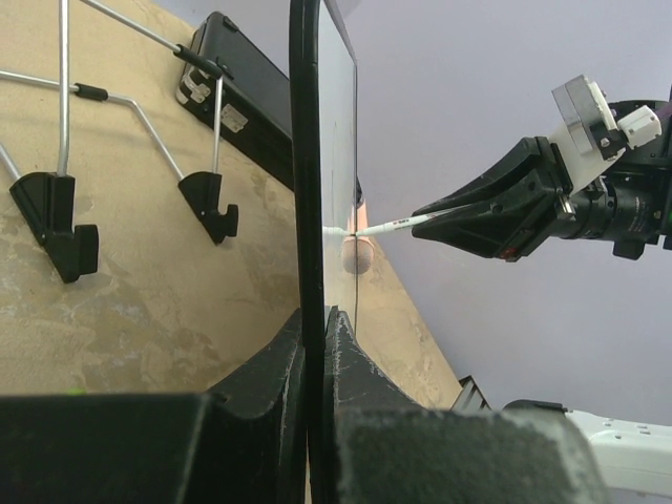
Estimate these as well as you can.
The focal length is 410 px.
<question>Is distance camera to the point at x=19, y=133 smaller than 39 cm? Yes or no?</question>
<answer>Yes</answer>
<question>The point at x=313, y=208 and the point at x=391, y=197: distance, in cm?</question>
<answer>Roughly 71.8 cm</answer>
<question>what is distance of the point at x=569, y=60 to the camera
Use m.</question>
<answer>Roughly 0.655 m</answer>
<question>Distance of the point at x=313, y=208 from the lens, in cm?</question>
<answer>Roughly 9.7 cm</answer>
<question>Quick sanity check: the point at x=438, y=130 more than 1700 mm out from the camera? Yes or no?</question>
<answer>No</answer>
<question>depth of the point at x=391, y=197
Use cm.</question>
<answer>Roughly 80.0 cm</answer>
